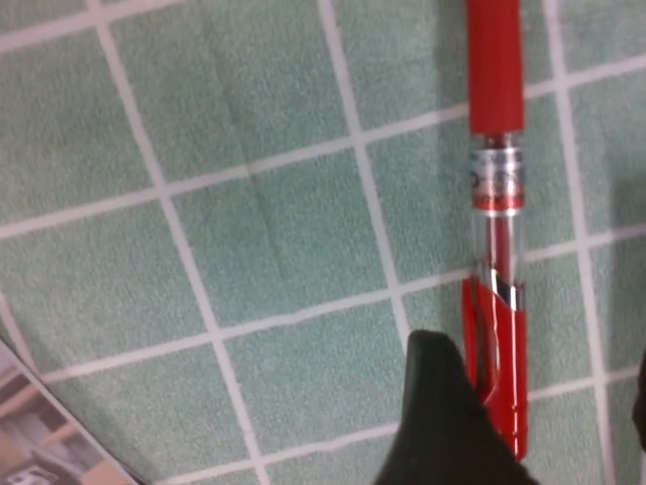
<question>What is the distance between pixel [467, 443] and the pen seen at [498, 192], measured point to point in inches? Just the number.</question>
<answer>3.5</answer>
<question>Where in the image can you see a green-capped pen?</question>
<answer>Not in the image.</answer>
